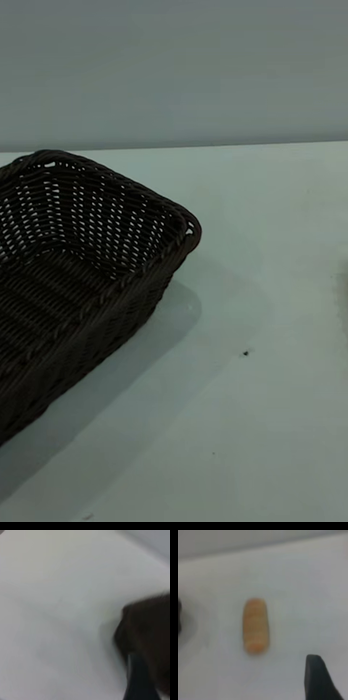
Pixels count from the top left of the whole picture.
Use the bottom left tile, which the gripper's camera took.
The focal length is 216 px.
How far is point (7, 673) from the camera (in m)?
0.401
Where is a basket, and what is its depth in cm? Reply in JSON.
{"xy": [166, 636], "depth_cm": 57.6}
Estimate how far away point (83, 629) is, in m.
0.508
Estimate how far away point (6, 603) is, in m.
0.468
